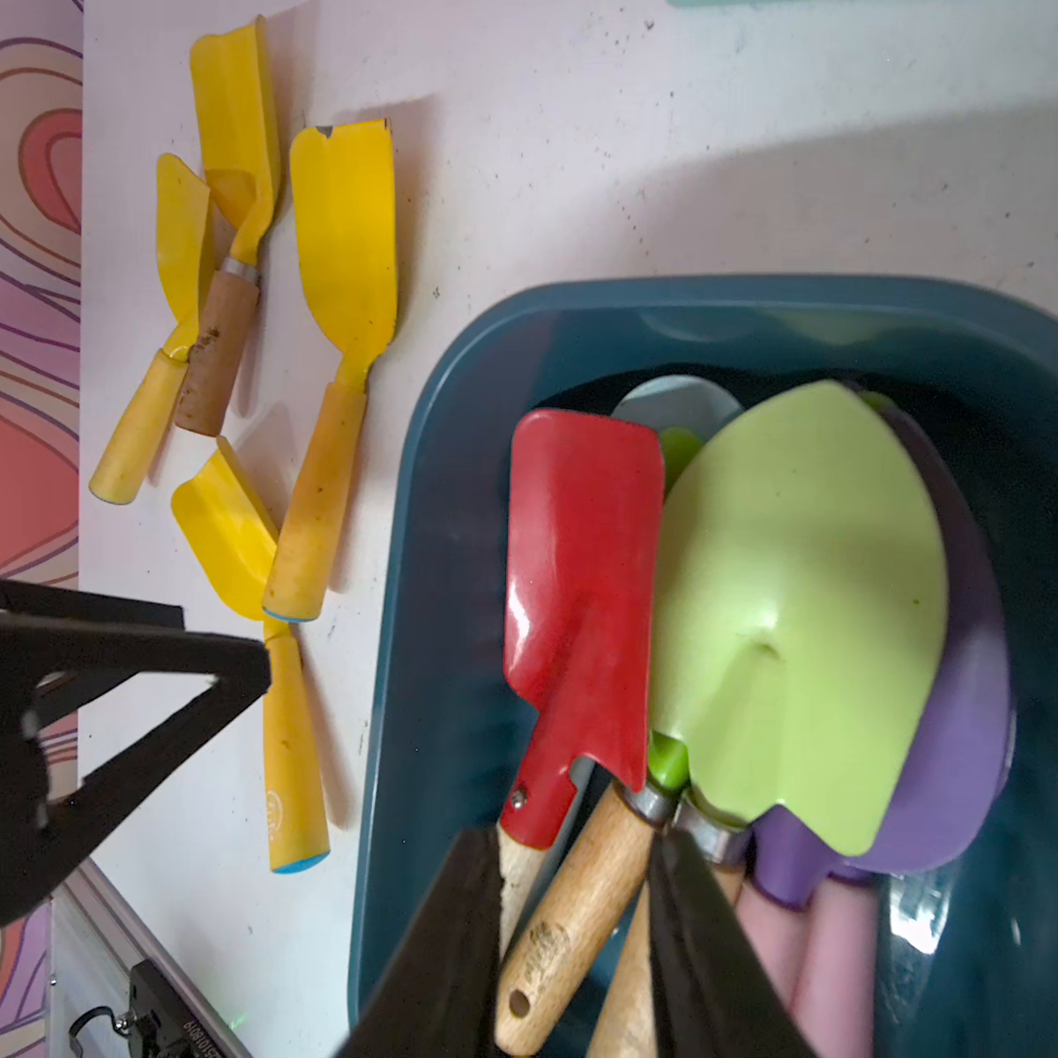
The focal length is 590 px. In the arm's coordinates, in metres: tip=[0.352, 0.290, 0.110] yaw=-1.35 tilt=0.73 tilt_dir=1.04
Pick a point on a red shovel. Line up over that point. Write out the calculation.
Red shovel: pixel (587, 482)
Spot straight below the gripper: (725, 751)
Error right in the image ≈ -0.035 m
Error up in the image ≈ 0.063 m
Image right, in the arm's axes = (cos(yaw), sin(yaw)) = (cos(-1.35), sin(-1.35)) = (0.219, -0.976)
Image up, in the arm's axes = (-sin(yaw), cos(yaw)) = (0.976, 0.219)
Move = error right × image right + error up × image up = -0.035 × (0.219, -0.976) + 0.063 × (0.976, 0.219) = (0.054, 0.048) m
Target = tip + move = (0.352, 0.290) + (0.054, 0.048) = (0.406, 0.338) m
Distance to move = √(0.054² + 0.048²) = 0.072 m
Lined up to begin with (within 0.02 m)? 0.072 ≥ 0.02, so no
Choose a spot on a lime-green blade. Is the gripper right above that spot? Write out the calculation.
Lime-green blade: pixel (804, 575)
Spot straight below the gripper: (725, 751)
Error right in the image ≈ 0.020 m
Error up in the image ≈ 0.042 m
Image right, in the arm's axes = (cos(yaw), sin(yaw)) = (cos(-1.35), sin(-1.35)) = (0.219, -0.976)
Image up, in the arm's axes = (-sin(yaw), cos(yaw)) = (0.976, 0.219)
Move = error right × image right + error up × image up = 0.020 × (0.219, -0.976) + 0.042 × (0.976, 0.219) = (0.045, -0.010) m
Target = tip + move = (0.352, 0.290) + (0.045, -0.010) = (0.397, 0.280) m
Distance to move = √(0.045² + (-0.010)²) = 0.046 m
Lined up (within 0.02 m)? 0.046 ≥ 0.02, so no
